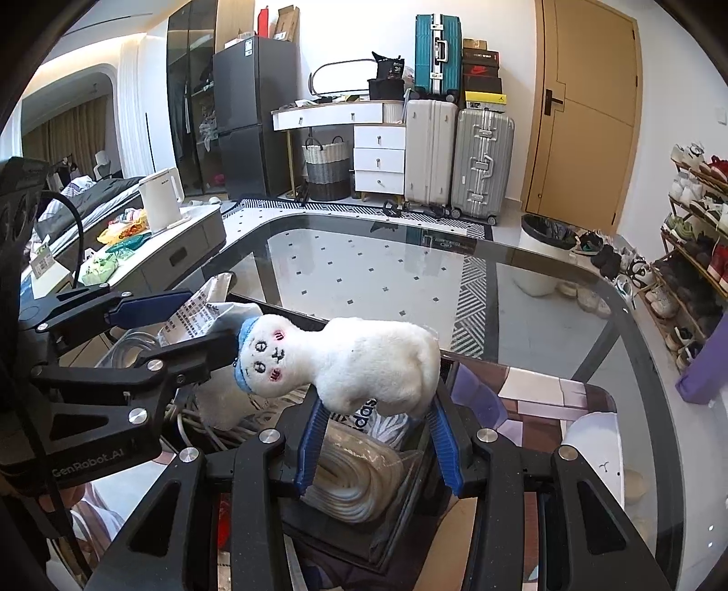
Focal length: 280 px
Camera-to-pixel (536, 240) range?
Approx. 0.909 metres
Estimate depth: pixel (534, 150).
Approx. 1.596 metres
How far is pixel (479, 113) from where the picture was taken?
Approx. 1.230 metres
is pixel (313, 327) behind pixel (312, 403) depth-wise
Yes
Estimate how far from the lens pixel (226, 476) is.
Approx. 0.061 metres
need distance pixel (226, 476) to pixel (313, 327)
Approx. 0.121 metres
